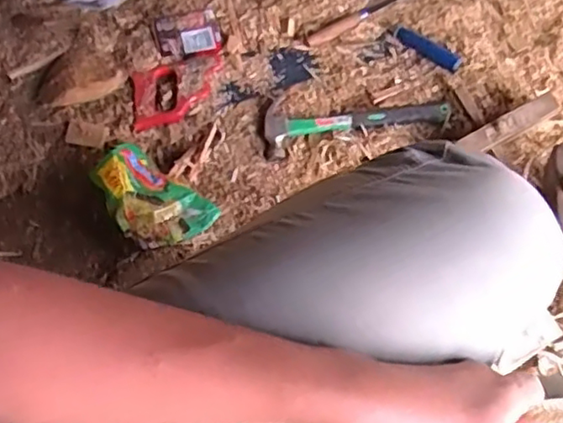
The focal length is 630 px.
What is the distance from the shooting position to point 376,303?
377 millimetres

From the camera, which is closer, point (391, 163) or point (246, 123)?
point (391, 163)

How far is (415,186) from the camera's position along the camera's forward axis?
0.408 m

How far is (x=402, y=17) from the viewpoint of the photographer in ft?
3.116

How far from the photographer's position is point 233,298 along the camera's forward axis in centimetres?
38.4

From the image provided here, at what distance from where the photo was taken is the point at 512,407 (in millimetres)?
357

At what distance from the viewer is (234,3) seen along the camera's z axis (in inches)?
38.06

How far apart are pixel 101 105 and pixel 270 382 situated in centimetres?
63.7

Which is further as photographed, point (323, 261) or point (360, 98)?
point (360, 98)

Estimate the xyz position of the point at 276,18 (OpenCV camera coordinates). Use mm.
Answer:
(-7, -284, 941)

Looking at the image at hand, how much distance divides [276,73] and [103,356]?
2.163 feet

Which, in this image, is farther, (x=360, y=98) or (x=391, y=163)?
(x=360, y=98)

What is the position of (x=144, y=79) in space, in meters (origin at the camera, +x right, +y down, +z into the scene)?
(-0.191, -0.184, 0.892)

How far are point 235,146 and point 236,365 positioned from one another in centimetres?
57.2

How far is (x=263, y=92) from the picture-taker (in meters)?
0.900

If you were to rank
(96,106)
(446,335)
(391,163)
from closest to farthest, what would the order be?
(446,335), (391,163), (96,106)

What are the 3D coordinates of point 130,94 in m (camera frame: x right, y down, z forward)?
(-0.209, -0.161, 0.881)

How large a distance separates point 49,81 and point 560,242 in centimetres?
71.0

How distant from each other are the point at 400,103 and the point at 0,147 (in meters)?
0.551

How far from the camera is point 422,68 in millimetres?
919

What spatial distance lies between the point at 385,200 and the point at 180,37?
0.613 m

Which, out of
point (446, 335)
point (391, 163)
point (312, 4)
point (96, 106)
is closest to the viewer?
point (446, 335)

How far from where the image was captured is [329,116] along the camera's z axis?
893 millimetres
